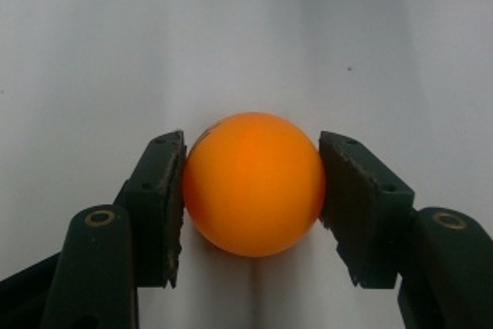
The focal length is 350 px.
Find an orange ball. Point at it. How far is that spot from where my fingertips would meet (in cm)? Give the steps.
Where the fingertips would meet: pixel (251, 160), depth ≈ 11.4 cm
Orange ball: pixel (252, 181), depth ≈ 7.3 cm
Forward = object depth − fingertip depth = 7.3 − 11.4 = -4.1 cm
Right of the fingertips ≈ -0.3 cm
Down from the fingertips ≈ 0.2 cm
Distance = √(forward² + right² + down²) = √((-4.1)² + (-0.3)² + 0.2²) = 4.1 cm
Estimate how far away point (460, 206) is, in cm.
12.1
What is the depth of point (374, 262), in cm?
7.1
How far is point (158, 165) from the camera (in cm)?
7.8
